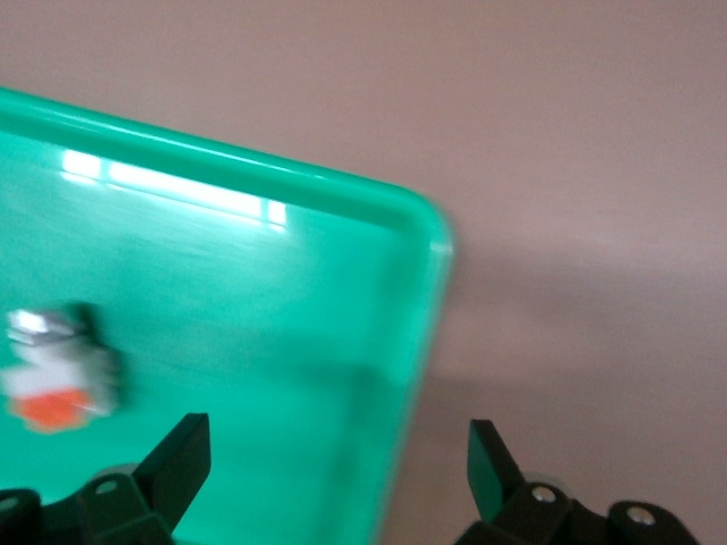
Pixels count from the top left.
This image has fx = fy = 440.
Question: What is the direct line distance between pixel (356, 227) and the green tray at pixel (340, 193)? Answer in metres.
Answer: Approx. 0.027 metres.

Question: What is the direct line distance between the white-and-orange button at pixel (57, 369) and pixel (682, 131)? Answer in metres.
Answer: Approx. 0.353 metres.

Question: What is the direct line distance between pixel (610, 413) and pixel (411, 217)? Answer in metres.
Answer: Approx. 0.167 metres.

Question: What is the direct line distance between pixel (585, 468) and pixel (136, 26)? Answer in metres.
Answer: Approx. 0.354 metres.

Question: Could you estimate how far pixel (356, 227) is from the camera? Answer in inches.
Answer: Approx. 9.5 inches.

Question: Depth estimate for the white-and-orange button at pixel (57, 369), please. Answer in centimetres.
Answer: Approx. 22.3 centimetres.

